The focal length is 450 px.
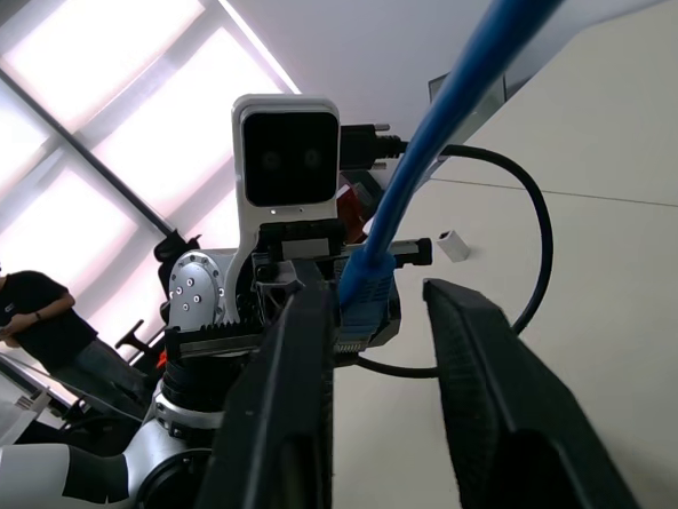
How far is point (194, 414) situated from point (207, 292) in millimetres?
91

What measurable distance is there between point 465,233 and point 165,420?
0.379 m

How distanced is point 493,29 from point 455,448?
6.7 cm

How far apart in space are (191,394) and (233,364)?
0.113ft

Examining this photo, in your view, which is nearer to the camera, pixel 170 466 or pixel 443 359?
pixel 443 359

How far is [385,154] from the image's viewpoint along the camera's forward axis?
216 mm

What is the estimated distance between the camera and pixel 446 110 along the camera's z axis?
68 mm

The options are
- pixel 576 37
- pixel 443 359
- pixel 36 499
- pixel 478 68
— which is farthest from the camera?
pixel 576 37

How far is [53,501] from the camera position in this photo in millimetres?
273

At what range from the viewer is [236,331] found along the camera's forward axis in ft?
0.632

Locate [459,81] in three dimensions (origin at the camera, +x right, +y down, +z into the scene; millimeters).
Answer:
(18, -25, 66)

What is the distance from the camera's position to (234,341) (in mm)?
191

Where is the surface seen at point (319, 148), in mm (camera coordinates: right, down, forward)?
(-8, -46, 193)

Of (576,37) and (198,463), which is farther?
(576,37)

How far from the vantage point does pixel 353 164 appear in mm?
215

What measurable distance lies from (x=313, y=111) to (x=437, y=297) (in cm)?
12.2

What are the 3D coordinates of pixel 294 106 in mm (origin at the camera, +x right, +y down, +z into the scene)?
(-18, -61, 185)

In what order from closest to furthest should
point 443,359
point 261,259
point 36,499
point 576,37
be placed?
1. point 443,359
2. point 261,259
3. point 36,499
4. point 576,37

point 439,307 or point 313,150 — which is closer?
point 439,307

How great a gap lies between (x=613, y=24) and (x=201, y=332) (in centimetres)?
79.6

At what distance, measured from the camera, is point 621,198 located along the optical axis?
0.393m

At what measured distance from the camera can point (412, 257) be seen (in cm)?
20.8

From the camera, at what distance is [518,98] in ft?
2.403
